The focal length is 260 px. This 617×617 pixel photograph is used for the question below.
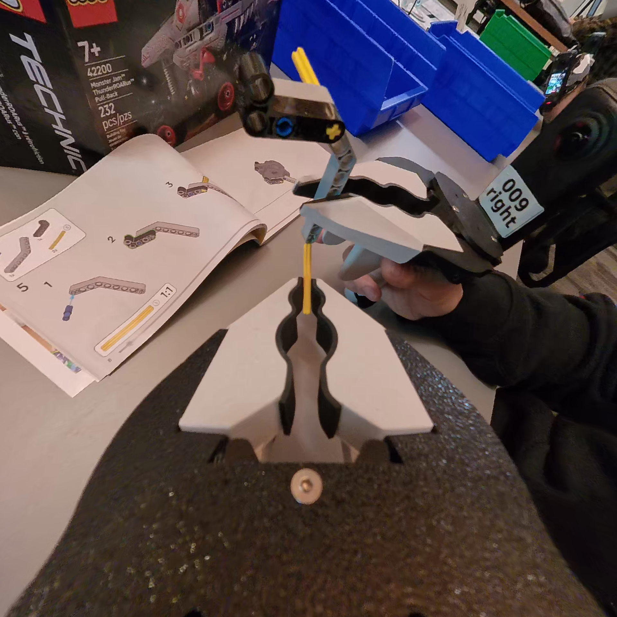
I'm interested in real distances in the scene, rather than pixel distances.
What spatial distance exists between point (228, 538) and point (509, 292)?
30.6 cm

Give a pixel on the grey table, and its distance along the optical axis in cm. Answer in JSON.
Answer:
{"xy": [40, 434], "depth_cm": 14.6}

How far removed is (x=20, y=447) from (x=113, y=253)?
0.419ft

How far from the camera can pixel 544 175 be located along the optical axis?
0.519 ft

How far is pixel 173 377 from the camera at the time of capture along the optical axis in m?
0.08

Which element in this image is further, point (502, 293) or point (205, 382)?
point (502, 293)

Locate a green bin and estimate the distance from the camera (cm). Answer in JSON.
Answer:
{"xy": [514, 40], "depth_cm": 102.5}

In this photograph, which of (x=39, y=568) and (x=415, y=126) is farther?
(x=415, y=126)

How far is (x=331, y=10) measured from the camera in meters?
0.32

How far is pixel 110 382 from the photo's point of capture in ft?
0.55

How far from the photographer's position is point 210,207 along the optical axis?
0.21m

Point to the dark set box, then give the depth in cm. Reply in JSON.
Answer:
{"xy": [83, 67], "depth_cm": 15.9}

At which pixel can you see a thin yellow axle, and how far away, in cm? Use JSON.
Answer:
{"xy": [306, 262], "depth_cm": 14.2}

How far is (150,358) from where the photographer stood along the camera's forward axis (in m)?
0.18

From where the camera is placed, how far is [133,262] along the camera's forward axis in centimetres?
19.2

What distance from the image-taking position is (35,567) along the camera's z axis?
0.13 m

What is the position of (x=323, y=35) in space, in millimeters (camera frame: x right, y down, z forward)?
(19, -362, 343)

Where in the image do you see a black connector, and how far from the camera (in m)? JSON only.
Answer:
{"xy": [293, 117], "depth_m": 0.071}

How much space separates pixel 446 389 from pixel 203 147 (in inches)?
12.65

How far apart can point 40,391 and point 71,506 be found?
0.07 metres

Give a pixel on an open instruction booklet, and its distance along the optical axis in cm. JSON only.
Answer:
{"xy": [133, 233], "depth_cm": 19.6}

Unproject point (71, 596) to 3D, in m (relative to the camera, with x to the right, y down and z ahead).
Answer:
(-0.035, 0.042, 0.038)

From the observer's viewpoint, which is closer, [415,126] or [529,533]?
[529,533]
